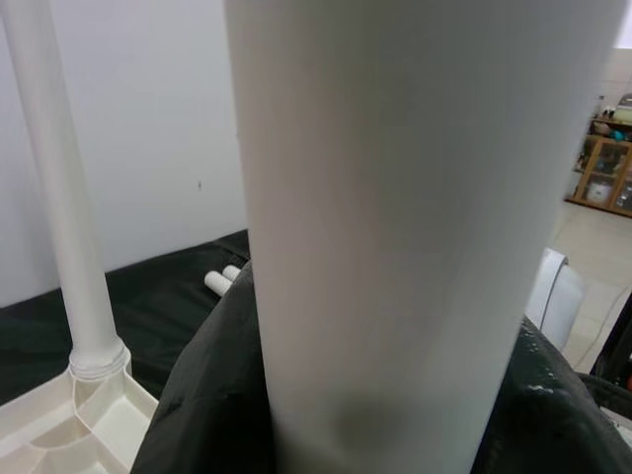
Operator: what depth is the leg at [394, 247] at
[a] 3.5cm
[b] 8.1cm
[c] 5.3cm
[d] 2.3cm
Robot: [c] 5.3cm
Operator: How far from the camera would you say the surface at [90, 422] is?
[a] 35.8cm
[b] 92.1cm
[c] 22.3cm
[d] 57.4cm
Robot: [a] 35.8cm
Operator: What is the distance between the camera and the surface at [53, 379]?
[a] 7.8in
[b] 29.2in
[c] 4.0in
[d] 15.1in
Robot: [d] 15.1in
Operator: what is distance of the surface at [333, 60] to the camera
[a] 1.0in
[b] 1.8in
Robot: [b] 1.8in
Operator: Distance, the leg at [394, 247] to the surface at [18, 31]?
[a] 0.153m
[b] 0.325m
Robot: [b] 0.325m
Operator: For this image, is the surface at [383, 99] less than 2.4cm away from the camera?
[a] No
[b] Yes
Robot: [a] No
